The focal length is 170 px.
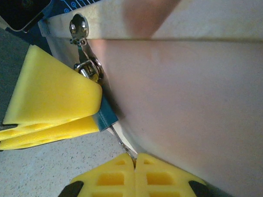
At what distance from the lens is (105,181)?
0.07m

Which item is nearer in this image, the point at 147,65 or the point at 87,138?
the point at 147,65

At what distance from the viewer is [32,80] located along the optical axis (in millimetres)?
67

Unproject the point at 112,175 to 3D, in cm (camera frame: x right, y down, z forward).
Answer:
(-0.8, 3.3, 7.2)

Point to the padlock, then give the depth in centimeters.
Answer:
(105, 116), 9.0 centimeters

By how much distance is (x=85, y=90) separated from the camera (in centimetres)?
8.1

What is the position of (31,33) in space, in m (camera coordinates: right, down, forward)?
(-0.339, -0.222, 0.571)

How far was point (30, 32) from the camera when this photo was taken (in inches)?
22.42

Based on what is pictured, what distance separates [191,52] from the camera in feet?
0.15

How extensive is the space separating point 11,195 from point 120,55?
356 millimetres

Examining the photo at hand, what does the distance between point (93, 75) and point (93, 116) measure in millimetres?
23

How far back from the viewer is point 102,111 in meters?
0.09

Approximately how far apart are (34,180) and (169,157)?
29.6 cm

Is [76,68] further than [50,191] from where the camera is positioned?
No

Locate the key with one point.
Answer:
[121, 143]

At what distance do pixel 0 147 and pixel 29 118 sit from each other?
54mm

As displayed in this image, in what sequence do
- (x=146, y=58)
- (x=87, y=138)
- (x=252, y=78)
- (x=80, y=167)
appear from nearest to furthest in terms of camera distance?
1. (x=252, y=78)
2. (x=146, y=58)
3. (x=80, y=167)
4. (x=87, y=138)

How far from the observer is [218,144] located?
5.2cm

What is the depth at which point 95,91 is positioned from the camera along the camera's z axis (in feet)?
0.28
